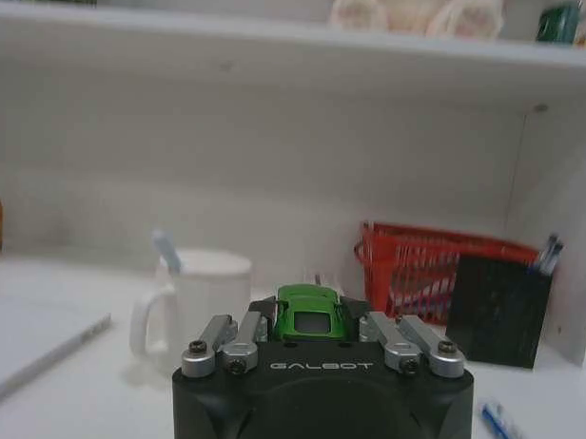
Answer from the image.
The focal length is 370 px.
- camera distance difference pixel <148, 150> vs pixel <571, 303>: 22.0 centimeters
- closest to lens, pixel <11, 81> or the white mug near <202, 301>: the white mug near <202, 301>
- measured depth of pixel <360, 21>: 43.7 centimeters
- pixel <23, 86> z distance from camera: 67.3 centimeters
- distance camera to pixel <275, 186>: 65.4 centimeters
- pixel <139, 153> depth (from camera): 66.7 centimeters
